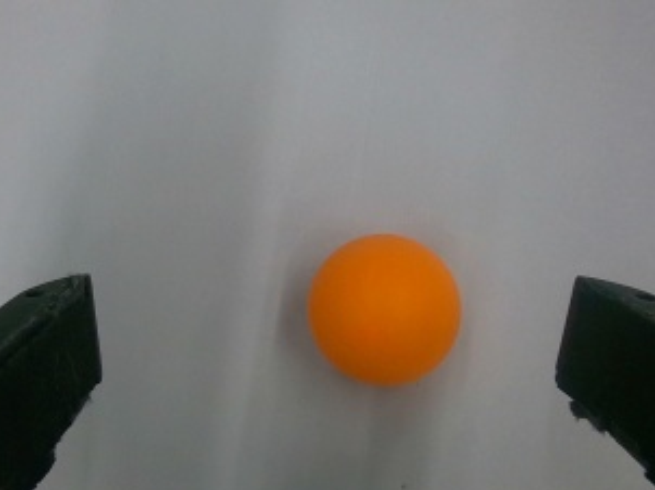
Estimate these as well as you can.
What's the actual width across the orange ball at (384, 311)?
3.9 cm.
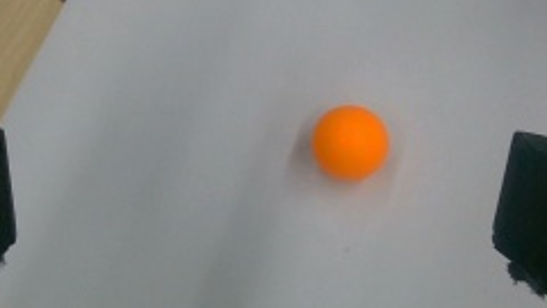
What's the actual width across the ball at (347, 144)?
4.2 cm.
